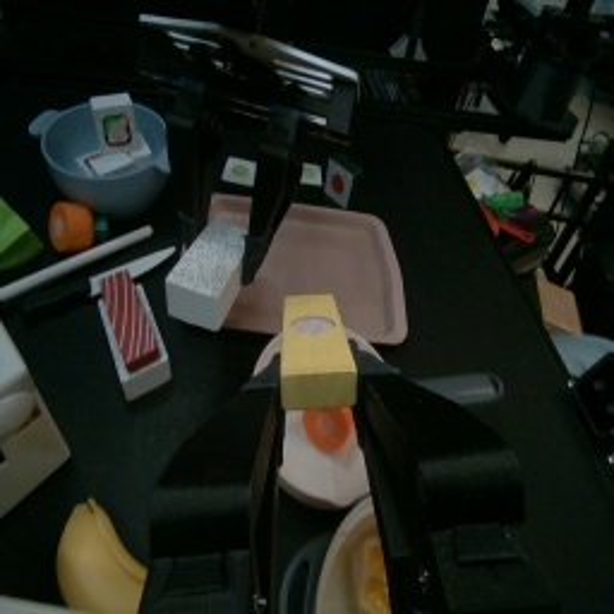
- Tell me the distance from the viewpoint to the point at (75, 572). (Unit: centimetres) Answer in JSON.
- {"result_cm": 20.4}
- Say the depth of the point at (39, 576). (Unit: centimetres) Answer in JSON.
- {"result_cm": 22.3}
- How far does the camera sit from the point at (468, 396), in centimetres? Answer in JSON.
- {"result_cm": 30.8}
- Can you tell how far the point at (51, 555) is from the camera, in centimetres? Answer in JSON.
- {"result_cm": 22.9}
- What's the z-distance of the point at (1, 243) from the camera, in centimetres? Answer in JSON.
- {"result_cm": 32.6}
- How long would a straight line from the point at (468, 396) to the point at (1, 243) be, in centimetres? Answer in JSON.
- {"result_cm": 41.3}
